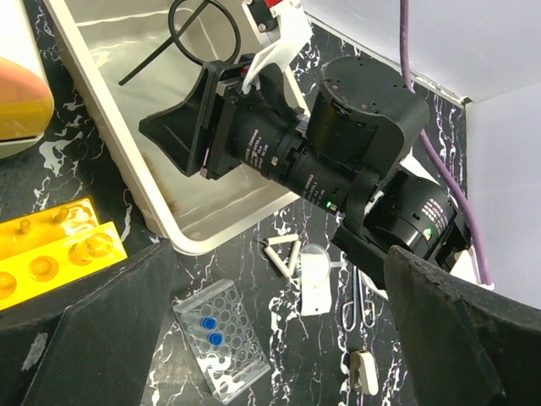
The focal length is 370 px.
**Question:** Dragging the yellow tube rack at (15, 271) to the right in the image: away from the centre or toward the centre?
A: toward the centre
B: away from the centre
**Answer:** A

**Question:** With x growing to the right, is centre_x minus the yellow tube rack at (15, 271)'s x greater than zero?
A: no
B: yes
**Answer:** B

